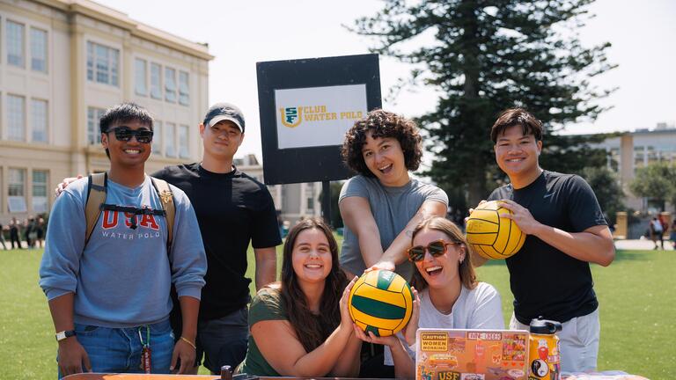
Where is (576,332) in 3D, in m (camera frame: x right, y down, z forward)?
(1.43, 0.85, 3.47)

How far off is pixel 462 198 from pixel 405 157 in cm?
5435

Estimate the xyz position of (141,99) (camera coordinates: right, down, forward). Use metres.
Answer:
(-16.29, -7.47, 48.03)

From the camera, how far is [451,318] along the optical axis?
310 cm

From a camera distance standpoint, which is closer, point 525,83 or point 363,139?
point 363,139

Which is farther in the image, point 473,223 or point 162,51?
point 162,51

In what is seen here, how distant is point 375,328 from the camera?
8.87ft

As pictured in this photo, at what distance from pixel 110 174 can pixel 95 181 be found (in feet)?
0.39

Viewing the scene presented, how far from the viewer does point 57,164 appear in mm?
42438

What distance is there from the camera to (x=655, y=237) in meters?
30.7

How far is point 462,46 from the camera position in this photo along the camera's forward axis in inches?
1043

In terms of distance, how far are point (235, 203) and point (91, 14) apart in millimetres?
44422

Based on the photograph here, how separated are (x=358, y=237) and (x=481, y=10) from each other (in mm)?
26128

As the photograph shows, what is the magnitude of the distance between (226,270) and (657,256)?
24518 mm

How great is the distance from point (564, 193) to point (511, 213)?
42 cm

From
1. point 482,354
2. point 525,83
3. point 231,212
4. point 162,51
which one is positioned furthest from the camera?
point 162,51

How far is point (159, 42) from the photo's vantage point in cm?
4925

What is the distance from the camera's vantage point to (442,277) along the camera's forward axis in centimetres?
306

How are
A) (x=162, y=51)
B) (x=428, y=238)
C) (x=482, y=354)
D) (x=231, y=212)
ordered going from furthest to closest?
(x=162, y=51) → (x=231, y=212) → (x=428, y=238) → (x=482, y=354)

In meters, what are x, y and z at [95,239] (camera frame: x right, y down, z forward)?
(-1.36, 0.28, 3.25)

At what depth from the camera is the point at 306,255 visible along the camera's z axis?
10.4 feet

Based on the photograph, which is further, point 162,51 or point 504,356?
point 162,51
